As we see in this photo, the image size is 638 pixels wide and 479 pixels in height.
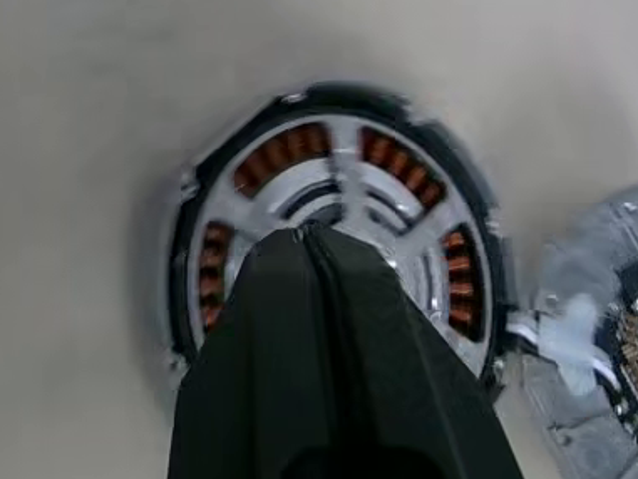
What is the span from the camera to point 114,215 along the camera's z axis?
14.3 centimetres

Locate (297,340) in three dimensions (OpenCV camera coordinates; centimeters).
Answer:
(-0.2, 1.0, 6.8)

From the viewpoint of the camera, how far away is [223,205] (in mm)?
148

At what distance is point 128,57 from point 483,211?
3.63 inches

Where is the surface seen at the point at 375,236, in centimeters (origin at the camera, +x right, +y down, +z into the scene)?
(1.3, -0.1, 15.5)

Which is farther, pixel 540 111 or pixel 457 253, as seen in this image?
pixel 540 111

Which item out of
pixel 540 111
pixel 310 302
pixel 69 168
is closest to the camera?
pixel 310 302

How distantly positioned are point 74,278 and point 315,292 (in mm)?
81

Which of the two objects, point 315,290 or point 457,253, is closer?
point 315,290

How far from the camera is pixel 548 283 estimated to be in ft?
0.540

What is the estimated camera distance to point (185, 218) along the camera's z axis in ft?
0.482

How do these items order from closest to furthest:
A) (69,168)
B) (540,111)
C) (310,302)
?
(310,302), (69,168), (540,111)

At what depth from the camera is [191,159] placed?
15.3 centimetres

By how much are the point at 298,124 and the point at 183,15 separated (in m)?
0.041

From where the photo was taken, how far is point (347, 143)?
153mm

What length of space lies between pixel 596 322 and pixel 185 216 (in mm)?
99

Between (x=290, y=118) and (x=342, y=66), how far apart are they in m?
0.036

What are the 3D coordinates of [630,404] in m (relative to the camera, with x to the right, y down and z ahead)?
(0.071, 0.037, 0.167)

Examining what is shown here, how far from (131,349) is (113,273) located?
17 millimetres

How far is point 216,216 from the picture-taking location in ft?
0.484

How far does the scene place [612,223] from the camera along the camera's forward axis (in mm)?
169

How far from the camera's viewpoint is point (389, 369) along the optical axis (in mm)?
67
